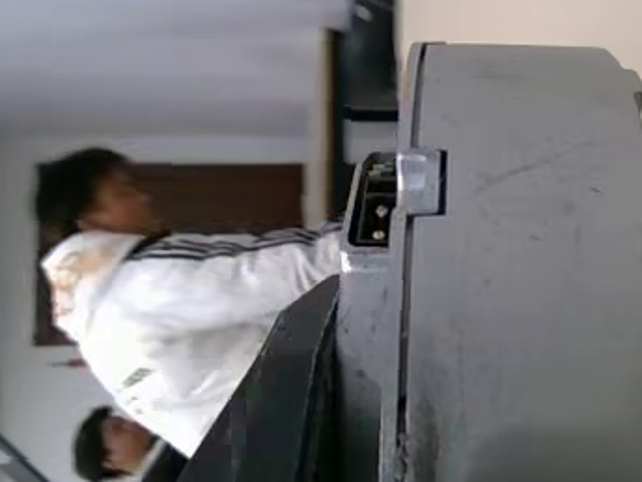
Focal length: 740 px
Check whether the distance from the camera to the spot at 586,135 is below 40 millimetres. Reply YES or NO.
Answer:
NO.
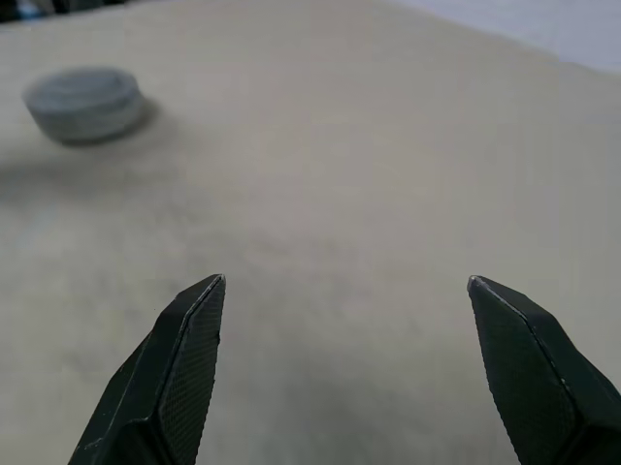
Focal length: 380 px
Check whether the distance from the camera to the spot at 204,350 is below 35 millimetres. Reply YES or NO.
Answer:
NO.
